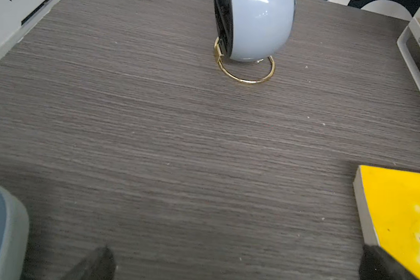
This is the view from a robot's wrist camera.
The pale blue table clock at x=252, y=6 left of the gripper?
no
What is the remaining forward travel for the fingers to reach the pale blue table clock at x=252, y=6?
14 cm
